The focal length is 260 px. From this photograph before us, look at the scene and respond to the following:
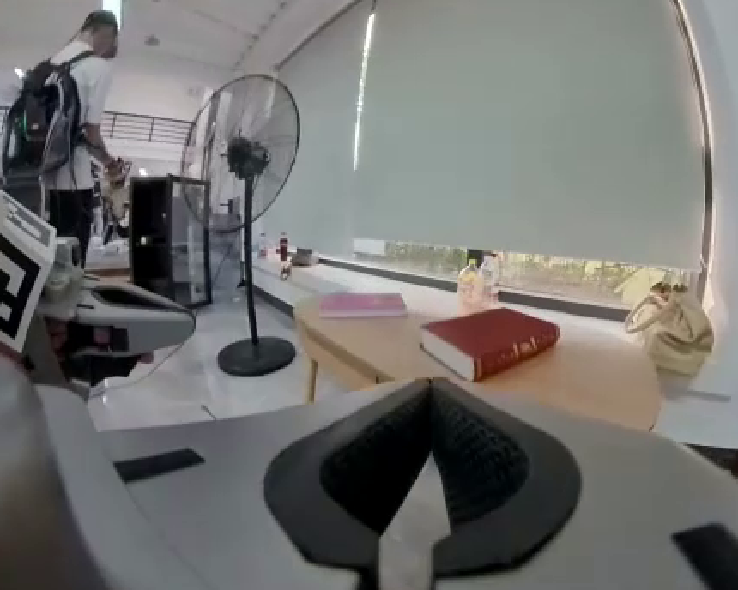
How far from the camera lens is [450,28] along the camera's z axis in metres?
0.79

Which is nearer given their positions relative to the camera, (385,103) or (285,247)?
(385,103)

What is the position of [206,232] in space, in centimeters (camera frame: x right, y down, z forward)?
(-143.4, -49.1, 214.2)

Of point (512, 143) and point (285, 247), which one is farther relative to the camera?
point (285, 247)

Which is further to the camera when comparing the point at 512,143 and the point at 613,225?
the point at 512,143

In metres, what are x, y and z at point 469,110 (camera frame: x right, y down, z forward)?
(0.391, -0.771, 0.850)

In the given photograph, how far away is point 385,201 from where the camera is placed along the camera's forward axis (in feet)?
4.38

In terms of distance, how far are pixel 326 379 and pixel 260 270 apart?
5.660 feet

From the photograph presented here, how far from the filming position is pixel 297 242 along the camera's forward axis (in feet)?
7.22

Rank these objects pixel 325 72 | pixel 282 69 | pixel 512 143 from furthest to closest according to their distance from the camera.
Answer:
pixel 282 69, pixel 325 72, pixel 512 143

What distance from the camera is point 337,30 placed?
4.581 ft

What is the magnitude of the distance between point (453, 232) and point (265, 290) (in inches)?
77.21

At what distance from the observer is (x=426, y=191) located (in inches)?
43.99

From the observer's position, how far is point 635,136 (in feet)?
1.42

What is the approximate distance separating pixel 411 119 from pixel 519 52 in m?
0.60

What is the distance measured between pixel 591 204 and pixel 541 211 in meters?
0.18

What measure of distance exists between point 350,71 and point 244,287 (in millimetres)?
2387

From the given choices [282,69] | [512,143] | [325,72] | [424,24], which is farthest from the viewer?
[282,69]

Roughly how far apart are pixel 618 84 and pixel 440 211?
2.874ft

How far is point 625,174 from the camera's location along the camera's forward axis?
49.7 centimetres

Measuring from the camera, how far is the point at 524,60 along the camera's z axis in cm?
61.4

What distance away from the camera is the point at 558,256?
0.75 meters

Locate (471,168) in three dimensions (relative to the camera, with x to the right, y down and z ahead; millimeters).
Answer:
(407, -518, 919)
